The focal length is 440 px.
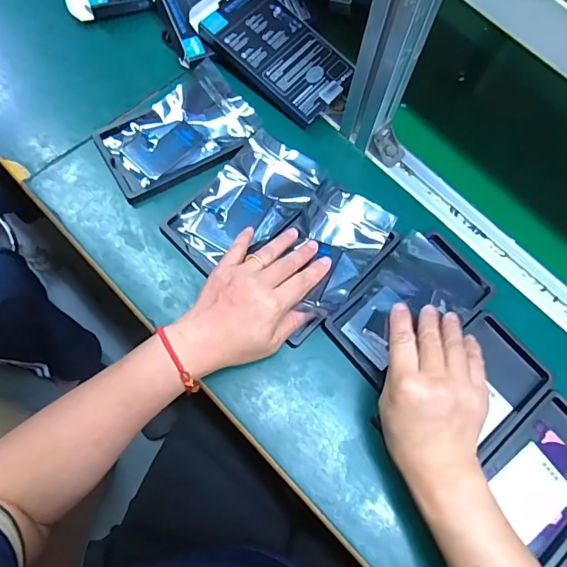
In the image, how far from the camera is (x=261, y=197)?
0.47 meters

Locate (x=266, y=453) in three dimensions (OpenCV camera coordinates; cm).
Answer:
(-1.6, 15.4, 40.1)

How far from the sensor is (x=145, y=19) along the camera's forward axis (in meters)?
0.54

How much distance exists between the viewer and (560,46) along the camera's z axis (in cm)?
32.3

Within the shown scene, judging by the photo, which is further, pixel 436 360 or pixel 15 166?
pixel 15 166

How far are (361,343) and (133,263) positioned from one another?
0.789ft

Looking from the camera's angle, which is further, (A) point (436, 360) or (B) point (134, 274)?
(B) point (134, 274)

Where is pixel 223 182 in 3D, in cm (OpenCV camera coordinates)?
(-6.4, -10.7, 46.6)

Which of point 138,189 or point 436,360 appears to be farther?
point 138,189

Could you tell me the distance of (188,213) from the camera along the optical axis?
460mm

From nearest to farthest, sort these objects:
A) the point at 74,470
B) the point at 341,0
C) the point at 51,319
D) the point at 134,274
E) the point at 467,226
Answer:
the point at 74,470 < the point at 134,274 < the point at 467,226 < the point at 341,0 < the point at 51,319

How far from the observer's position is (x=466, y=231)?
488mm

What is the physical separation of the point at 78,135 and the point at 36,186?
7.7 centimetres

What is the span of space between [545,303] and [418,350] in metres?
0.20

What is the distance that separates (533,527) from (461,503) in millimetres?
121

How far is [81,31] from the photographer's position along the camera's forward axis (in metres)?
0.53

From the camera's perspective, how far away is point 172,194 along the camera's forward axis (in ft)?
1.55

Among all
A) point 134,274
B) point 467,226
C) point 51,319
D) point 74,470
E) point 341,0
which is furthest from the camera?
point 51,319

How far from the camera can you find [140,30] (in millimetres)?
539

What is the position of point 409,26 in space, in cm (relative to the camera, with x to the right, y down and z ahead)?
(10.0, -20.3, 34.9)

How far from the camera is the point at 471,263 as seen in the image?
1.527 feet

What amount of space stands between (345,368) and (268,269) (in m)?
0.12

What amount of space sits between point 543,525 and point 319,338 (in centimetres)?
25.4
